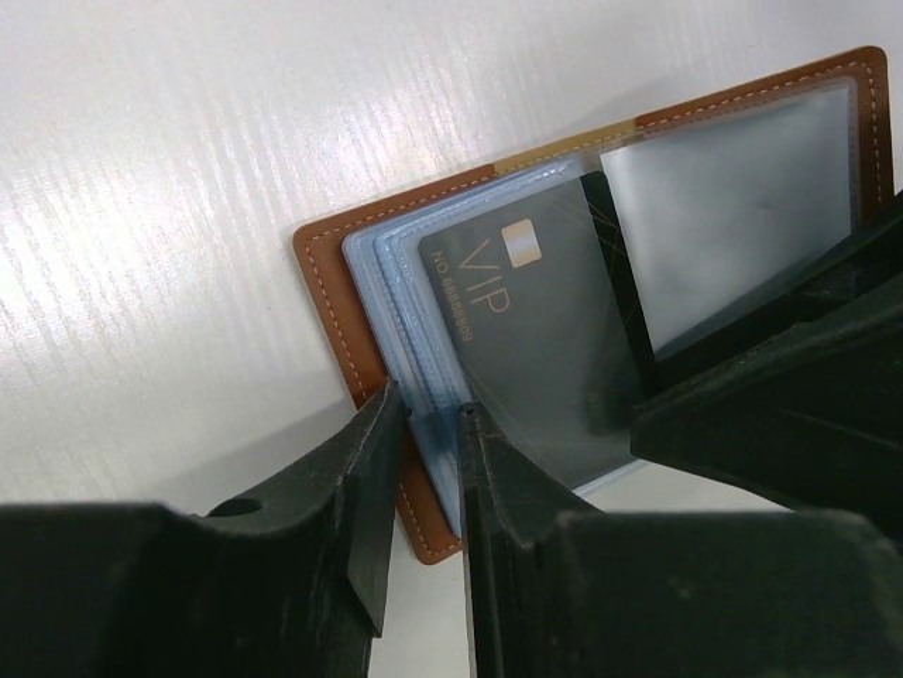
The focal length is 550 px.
Relative to the wallet, is a rightward gripper move in the camera view a move toward or away from it?
Answer:
Toward.
In the camera image, does the wallet fail to be on the gripper's right?
Answer:
No.
Trimming the image upward from its lower edge, which of the silvery credit card at pixel (518, 274) or the wallet is the last to be trimmed off?
Answer:
The wallet.
To centre the card holder at pixel (861, 71) in the next shot, should the wrist yaw right or left?
Answer:
Right.
